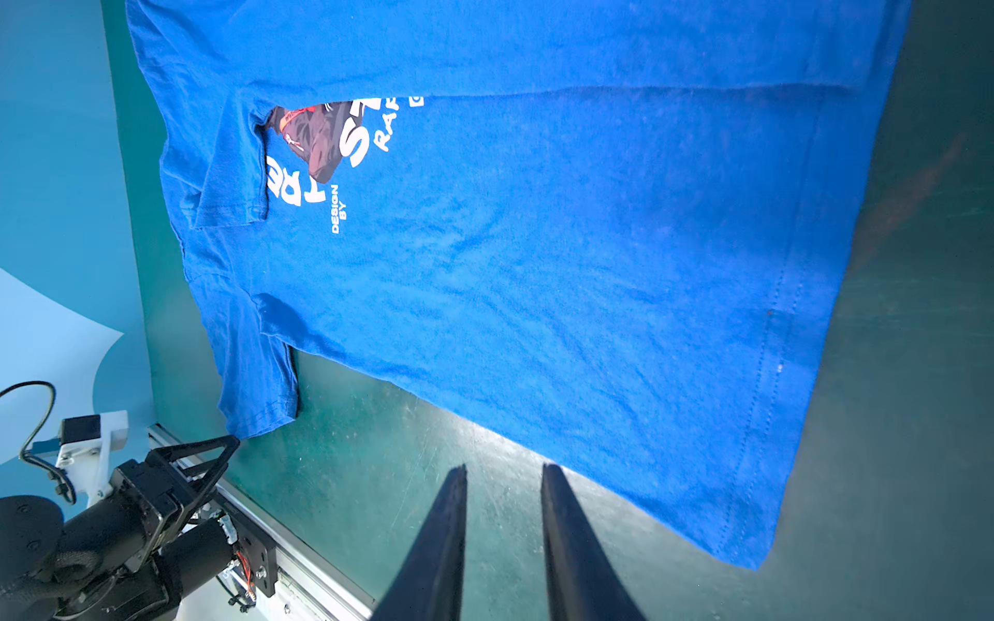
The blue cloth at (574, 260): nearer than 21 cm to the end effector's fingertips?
Yes
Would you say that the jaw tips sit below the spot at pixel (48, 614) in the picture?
No
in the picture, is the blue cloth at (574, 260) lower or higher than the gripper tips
Higher
